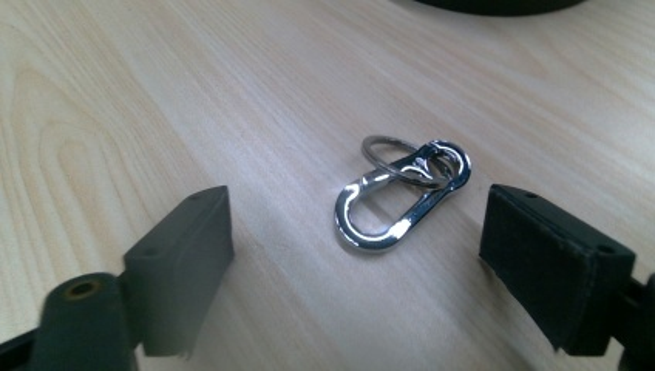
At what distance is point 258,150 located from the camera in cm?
12.1

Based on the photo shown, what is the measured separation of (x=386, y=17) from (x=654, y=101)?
0.369ft

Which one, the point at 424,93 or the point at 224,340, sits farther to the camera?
the point at 424,93

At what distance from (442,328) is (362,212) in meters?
0.040

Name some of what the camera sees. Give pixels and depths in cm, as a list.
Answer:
- shiny metal carabiner clip [402,201]: 11.1 cm

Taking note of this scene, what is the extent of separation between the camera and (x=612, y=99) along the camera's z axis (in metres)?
0.131

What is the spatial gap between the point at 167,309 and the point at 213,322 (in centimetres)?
3.7

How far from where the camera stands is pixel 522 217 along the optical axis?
74 mm

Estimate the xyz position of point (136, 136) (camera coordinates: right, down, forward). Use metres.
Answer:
(-0.071, -0.018, 0.124)

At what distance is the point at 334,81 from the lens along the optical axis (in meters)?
0.137

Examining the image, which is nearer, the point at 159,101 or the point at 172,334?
the point at 172,334

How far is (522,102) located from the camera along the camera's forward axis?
0.131 metres

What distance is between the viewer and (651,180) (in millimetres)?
114

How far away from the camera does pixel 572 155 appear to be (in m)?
0.119

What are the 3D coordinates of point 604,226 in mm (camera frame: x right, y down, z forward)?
(88, 13, 106)

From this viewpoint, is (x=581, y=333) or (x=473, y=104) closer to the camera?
(x=581, y=333)

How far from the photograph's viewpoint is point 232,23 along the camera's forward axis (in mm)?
156

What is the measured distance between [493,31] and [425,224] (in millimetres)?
103
